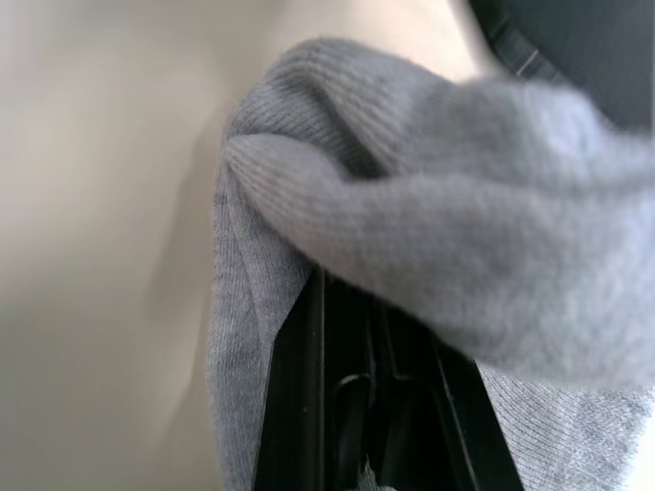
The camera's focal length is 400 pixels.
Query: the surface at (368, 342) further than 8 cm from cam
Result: Nope.
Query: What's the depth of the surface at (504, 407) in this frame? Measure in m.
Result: 0.086 m.
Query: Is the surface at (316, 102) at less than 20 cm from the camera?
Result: Yep.
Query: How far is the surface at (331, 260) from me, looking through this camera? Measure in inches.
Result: 2.5 in.
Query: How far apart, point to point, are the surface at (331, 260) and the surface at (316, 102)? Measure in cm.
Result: 2.9 cm.
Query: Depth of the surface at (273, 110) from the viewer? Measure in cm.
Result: 7.5 cm.
